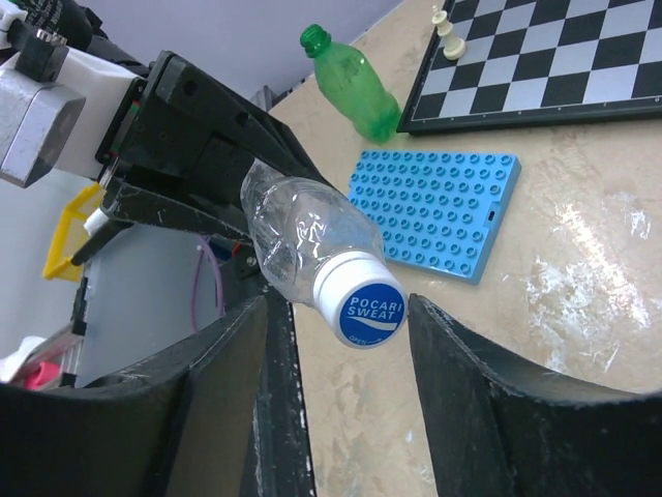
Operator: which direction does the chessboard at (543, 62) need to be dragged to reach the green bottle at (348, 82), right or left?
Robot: left
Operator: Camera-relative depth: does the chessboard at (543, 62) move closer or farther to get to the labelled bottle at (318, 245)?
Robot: closer
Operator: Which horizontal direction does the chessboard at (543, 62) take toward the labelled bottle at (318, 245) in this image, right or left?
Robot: left
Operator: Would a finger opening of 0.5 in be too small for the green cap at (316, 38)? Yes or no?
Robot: yes
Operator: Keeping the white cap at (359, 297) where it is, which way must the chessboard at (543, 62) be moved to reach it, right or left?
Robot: left
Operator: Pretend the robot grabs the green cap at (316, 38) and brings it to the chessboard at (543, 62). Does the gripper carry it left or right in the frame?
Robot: right
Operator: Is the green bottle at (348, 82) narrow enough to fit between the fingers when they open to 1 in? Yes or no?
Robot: no
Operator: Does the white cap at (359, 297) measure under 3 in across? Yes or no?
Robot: yes
